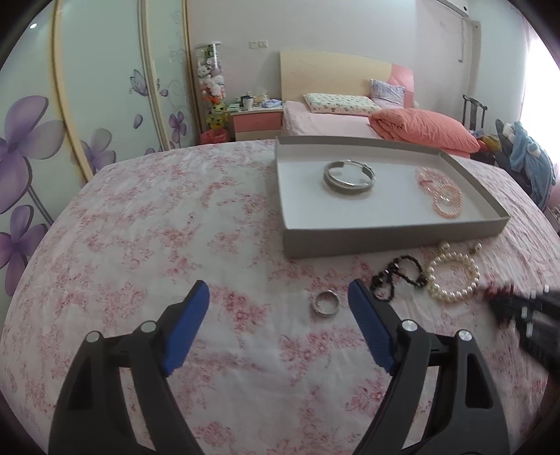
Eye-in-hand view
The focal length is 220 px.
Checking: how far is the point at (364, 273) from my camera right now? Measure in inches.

It's about 6.7 inches away.

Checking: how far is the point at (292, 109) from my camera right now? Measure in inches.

It's about 65.3 inches away.

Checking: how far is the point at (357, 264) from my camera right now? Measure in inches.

It's about 7.0 inches away.

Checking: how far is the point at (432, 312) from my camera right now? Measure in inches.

It's about 5.4 inches away.

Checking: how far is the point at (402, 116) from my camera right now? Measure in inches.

It's about 39.7 inches away.

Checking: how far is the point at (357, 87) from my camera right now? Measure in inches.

It's about 69.7 inches away.

